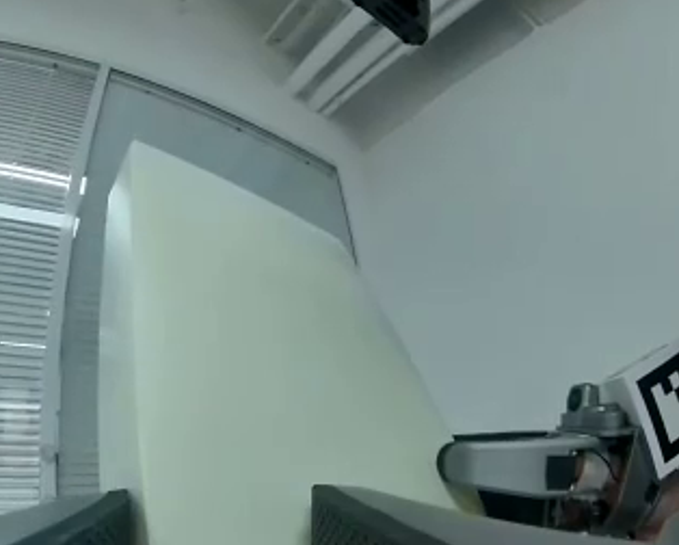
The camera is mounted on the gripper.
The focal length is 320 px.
- What's the range from the camera to the surface at [290, 96]?
[1] 7.6 metres [2] 1.7 metres [3] 2.8 metres [4] 4.6 metres
- [2]
- Does the surface at [325, 176] lie farther from the camera than the surface at [461, 327]?
[1] No [2] Yes
- [2]
- which one closer to camera, the surface at [491, 193] or the surface at [383, 128]?
[1] the surface at [491, 193] [2] the surface at [383, 128]
- [1]
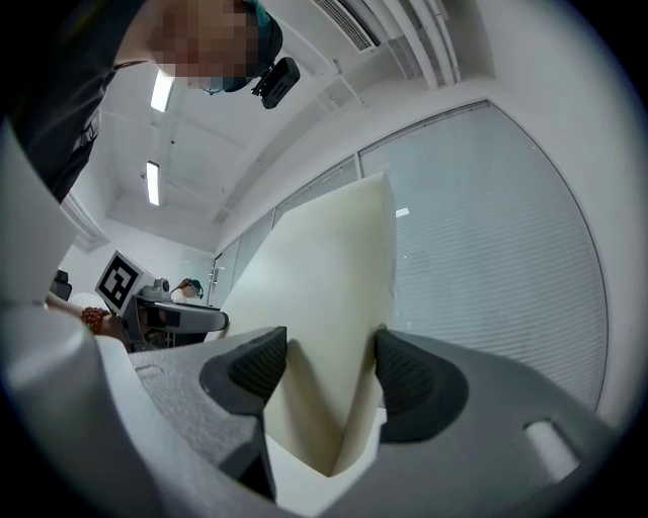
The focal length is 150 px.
- What's the range from the camera to the surface at [219, 273]?
[1] 0.6 metres [2] 1.3 metres [3] 2.8 metres
- [3]
- Does the slab seen at [330, 283] lie farther from the camera than the surface at [236, 199]?
[1] No [2] Yes
- [1]
- which one closer to camera, the surface at [189, 248] or the surface at [355, 153]?
[1] the surface at [355, 153] [2] the surface at [189, 248]
- [1]
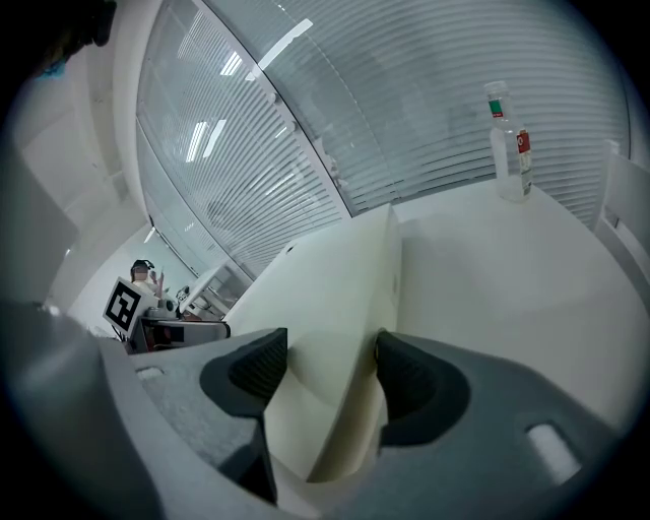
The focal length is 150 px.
- What's the range from the camera to the board seen at [334, 296] in meters? A rough figure will do.
- 0.1 metres.
- Does the surface at [216, 166] lie farther from the camera than the surface at [343, 300]?
[1] Yes [2] No
- [1]
- which one closer to camera, the surface at [373, 362] or the surface at [231, 135]?
[1] the surface at [373, 362] [2] the surface at [231, 135]
- [1]
